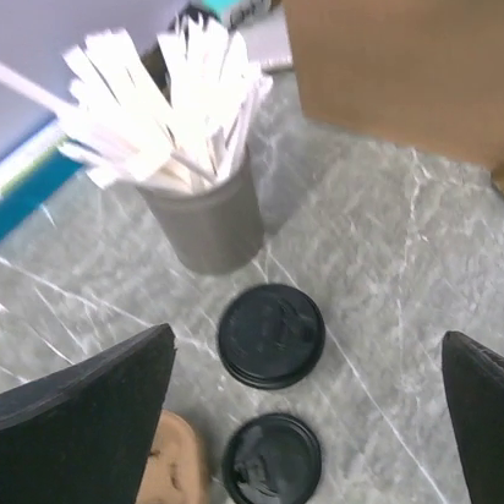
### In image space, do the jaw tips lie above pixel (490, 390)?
yes

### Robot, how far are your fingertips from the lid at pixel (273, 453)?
13.4 inches

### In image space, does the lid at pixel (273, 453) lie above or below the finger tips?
below

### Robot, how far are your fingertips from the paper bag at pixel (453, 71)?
16.2 inches

